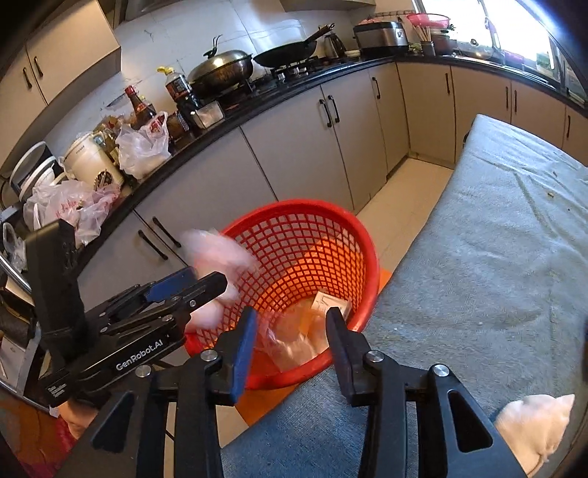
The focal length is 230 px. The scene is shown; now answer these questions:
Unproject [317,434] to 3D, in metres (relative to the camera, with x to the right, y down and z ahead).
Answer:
(0.018, 0.116, 0.109)

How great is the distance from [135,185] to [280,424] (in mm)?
631

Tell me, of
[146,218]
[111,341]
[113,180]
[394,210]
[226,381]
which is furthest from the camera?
[394,210]

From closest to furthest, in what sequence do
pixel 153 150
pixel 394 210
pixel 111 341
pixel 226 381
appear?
pixel 226 381 < pixel 111 341 < pixel 153 150 < pixel 394 210

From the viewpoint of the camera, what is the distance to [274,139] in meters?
0.688

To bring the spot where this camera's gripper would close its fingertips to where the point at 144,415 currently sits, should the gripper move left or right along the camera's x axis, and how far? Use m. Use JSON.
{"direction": "left", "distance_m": 0.045}

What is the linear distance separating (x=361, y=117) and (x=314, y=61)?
39.6 cm

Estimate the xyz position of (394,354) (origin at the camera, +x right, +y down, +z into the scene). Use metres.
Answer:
(0.069, 0.066, 0.125)

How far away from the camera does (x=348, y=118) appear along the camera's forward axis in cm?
85.6

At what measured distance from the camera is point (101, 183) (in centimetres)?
50.7

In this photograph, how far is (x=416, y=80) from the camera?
0.880 metres

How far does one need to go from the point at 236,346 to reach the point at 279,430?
89mm

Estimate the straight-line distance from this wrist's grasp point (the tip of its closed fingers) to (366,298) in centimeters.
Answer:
6.0

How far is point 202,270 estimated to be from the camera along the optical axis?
21.8cm

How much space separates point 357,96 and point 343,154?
0.311 m

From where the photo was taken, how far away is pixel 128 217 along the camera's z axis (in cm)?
48.8

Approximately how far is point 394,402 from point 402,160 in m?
1.716

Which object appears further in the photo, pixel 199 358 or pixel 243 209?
pixel 243 209

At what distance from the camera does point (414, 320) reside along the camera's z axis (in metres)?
0.134

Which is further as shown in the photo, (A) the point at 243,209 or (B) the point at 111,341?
(A) the point at 243,209

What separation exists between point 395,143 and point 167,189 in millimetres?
1325

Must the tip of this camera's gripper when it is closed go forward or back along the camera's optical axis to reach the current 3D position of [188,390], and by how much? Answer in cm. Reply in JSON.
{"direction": "back", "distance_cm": 7.2}

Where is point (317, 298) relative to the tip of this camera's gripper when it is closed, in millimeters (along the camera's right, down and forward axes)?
(38, 27, 183)

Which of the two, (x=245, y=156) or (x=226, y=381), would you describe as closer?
(x=226, y=381)

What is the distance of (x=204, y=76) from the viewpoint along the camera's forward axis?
0.605 m

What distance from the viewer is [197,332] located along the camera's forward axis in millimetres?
202

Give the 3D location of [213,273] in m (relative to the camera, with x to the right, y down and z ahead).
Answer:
(-0.061, 0.016, 0.172)
